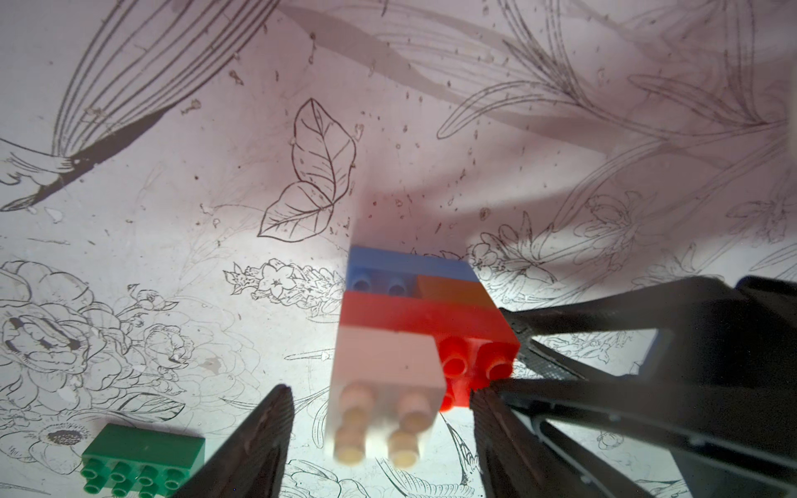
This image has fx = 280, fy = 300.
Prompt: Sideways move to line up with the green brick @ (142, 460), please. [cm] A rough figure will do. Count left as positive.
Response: 15

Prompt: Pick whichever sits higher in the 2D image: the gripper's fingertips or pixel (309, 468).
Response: the gripper's fingertips

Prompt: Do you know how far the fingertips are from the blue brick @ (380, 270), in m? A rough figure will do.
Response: 0.05

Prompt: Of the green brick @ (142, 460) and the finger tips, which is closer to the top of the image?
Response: the finger tips

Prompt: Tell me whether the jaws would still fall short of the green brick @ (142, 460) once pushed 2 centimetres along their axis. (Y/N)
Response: Y

